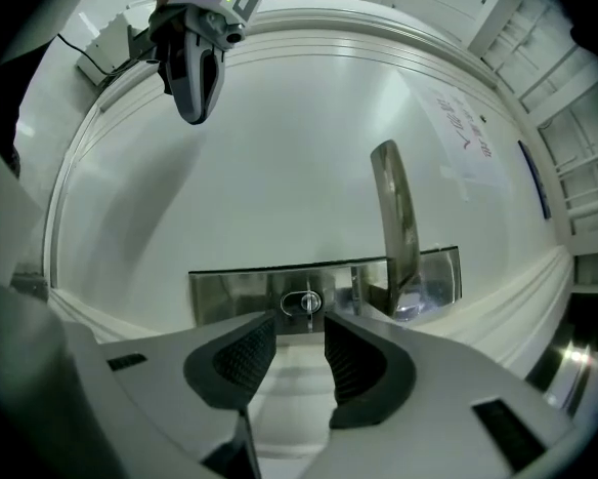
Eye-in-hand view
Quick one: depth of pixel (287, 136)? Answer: In this image, the depth of pixel (287, 136) is roughly 17.9 cm.
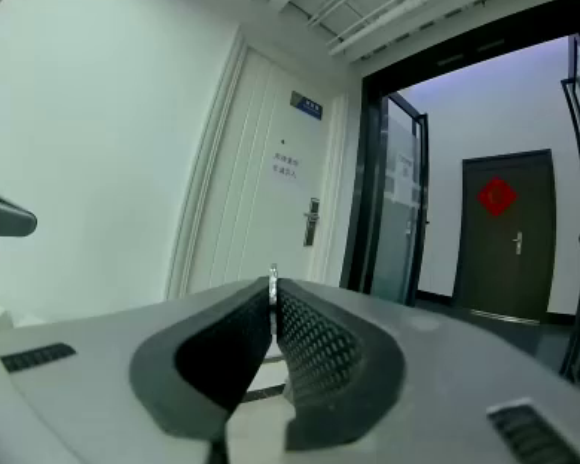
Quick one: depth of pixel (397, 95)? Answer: In this image, the depth of pixel (397, 95) is roughly 167.9 cm.
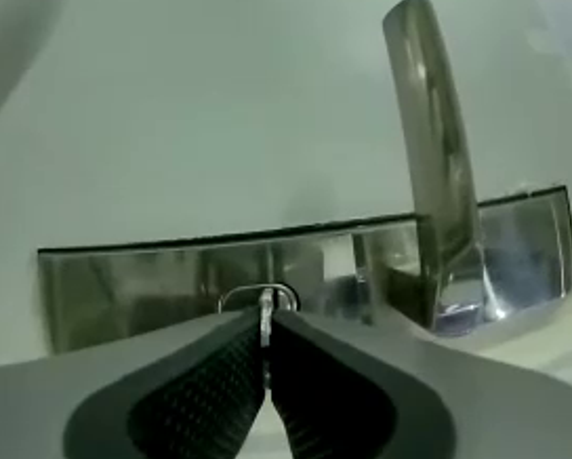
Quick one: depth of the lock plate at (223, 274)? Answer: In this image, the depth of the lock plate at (223, 274) is roughly 16.1 cm.
